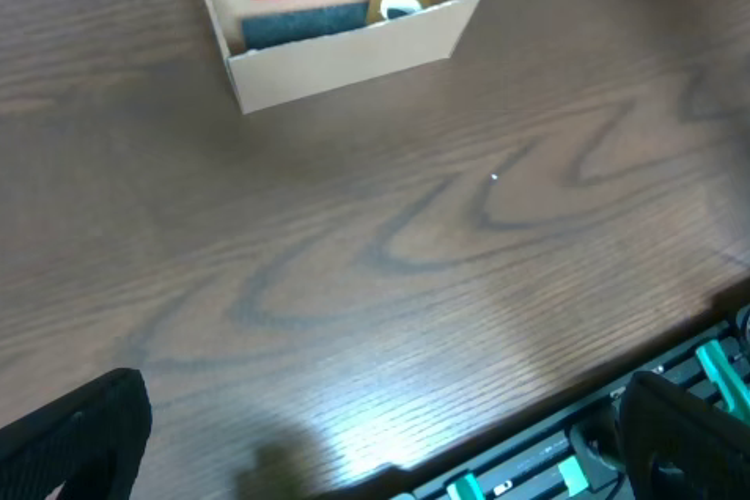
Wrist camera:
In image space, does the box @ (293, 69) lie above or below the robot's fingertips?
In the image, the box @ (293, 69) is above the robot's fingertips.
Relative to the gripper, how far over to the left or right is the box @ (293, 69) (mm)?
Roughly 64 mm left.
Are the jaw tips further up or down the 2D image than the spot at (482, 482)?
In the 2D image, the jaw tips appear further up.
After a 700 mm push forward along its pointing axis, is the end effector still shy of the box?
no
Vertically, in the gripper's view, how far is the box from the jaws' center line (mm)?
4 mm up in the wrist view.
